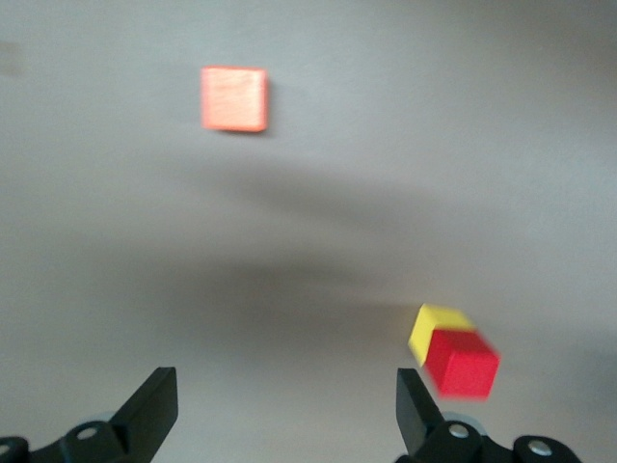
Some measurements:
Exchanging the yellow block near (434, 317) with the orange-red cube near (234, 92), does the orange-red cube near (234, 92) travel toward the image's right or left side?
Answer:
Right
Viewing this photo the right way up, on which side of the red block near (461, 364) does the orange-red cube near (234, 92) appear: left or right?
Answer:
Left
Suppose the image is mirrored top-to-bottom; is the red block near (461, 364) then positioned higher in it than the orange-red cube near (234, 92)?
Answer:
Yes
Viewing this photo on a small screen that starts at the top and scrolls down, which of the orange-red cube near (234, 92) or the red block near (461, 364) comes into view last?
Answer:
The red block
